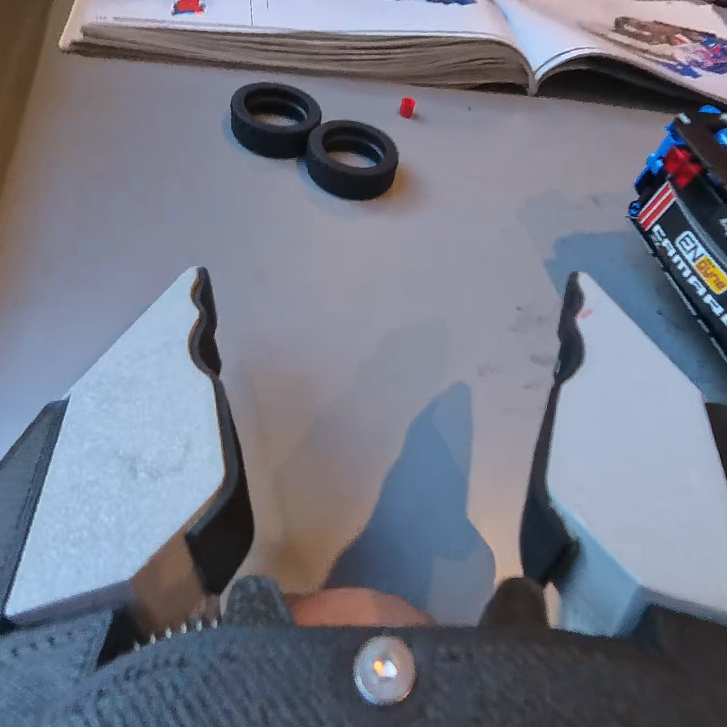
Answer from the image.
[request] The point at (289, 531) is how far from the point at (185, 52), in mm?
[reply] 246 mm
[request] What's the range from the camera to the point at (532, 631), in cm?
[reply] 5.5 cm
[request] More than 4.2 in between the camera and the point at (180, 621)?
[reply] no
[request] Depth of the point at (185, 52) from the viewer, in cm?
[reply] 25.7 cm
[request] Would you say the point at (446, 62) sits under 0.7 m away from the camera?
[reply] yes
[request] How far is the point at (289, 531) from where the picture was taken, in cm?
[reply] 15.0 cm
